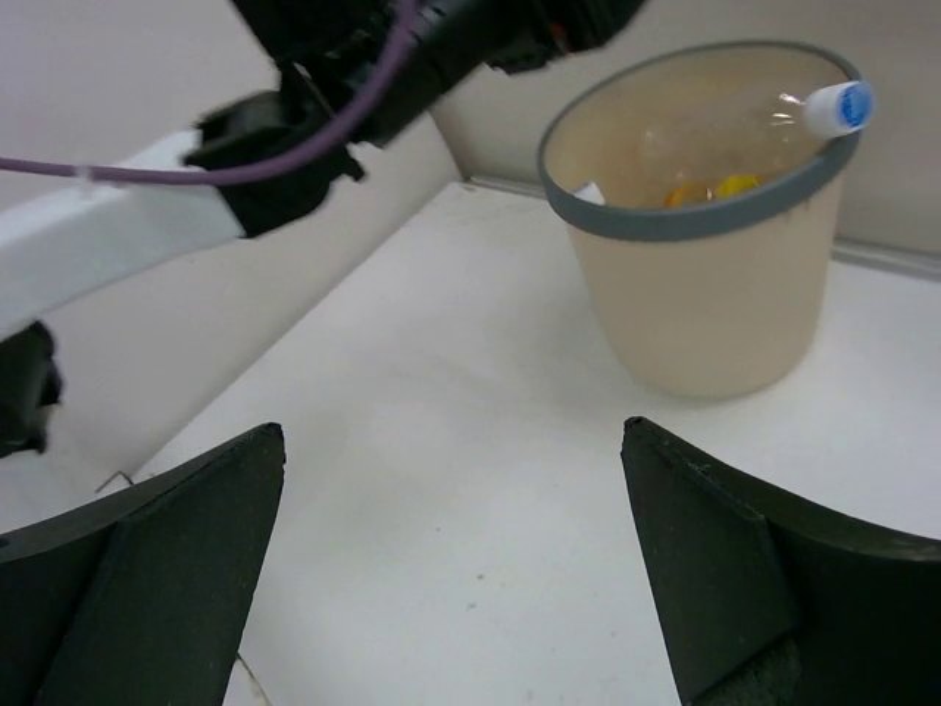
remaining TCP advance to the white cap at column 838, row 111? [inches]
Around 10.8in.
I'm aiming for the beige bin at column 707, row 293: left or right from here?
Right.
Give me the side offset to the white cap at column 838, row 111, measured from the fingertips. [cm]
Right 24.1cm.
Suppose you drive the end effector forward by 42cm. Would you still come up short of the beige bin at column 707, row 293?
Nope.
